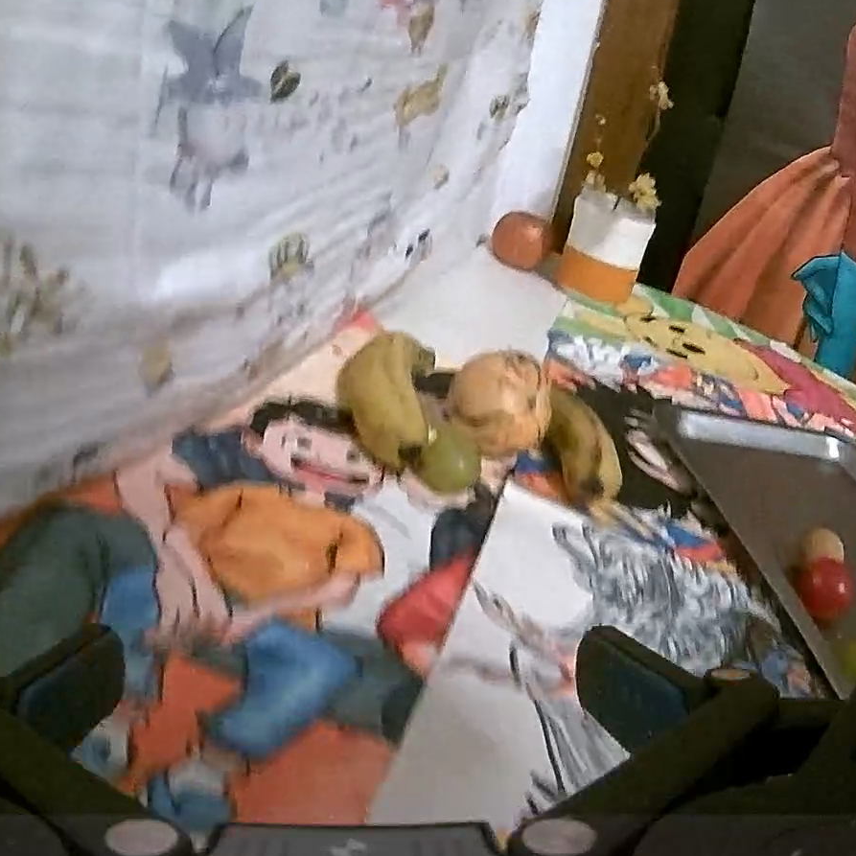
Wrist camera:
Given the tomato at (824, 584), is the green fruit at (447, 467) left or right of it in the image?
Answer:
left
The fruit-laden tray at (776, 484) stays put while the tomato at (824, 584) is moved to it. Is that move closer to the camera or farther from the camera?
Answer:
farther
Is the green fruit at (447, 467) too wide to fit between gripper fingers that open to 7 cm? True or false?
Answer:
false
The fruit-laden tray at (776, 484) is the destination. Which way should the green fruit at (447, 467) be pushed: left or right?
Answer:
right
